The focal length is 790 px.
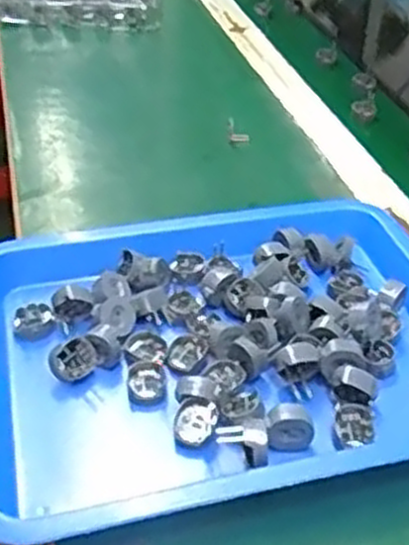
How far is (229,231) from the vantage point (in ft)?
2.034

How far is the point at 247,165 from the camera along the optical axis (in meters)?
0.772

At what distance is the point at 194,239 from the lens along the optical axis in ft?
2.008

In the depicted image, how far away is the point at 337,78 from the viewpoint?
1.009 m

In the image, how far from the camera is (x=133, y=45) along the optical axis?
1.050 m

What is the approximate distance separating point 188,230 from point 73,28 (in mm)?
586

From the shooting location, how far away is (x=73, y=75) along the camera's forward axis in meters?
0.974

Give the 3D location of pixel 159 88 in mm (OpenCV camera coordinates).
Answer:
(-53, -221, 937)

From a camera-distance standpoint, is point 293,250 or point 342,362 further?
point 293,250

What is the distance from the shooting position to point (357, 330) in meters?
0.520

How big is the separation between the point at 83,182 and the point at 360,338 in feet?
1.100

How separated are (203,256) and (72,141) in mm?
260

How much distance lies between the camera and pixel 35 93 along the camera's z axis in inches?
36.27

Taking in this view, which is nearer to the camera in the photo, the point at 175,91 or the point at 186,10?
the point at 175,91

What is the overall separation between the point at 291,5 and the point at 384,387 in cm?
82.6

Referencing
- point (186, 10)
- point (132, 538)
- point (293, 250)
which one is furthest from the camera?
point (186, 10)

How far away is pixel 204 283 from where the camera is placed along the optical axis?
0.579m

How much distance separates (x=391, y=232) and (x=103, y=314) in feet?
0.758

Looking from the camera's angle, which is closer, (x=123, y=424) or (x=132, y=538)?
(x=132, y=538)

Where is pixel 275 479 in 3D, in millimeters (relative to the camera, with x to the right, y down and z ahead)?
(38, 110, 425)

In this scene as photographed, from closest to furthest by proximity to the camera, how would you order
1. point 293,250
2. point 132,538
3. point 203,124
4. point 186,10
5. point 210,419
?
point 132,538 → point 210,419 → point 293,250 → point 203,124 → point 186,10

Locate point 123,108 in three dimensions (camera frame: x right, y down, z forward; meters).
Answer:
(-0.092, -0.187, 0.893)
